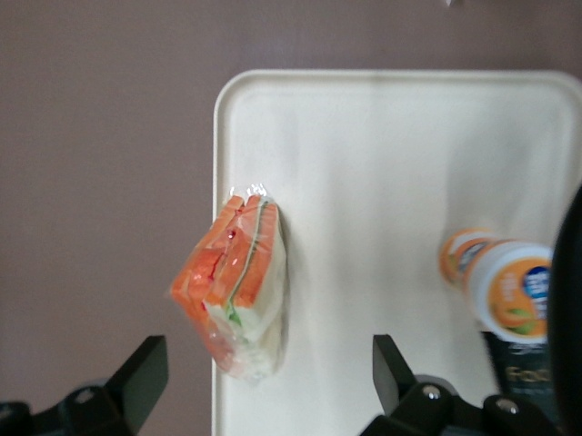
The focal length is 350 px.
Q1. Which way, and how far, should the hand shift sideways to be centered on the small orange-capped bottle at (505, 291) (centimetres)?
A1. 12.0 centimetres to the right

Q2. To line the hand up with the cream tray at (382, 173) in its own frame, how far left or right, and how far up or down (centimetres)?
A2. 7.5 centimetres to the right, 7.3 centimetres up

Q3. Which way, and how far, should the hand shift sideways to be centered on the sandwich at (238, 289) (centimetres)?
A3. 2.1 centimetres to the left

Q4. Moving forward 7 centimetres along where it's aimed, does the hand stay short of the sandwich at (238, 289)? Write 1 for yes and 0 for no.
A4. 0

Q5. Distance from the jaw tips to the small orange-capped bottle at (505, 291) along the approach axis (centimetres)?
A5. 3.1 centimetres

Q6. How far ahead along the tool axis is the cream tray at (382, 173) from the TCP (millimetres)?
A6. 122 millimetres

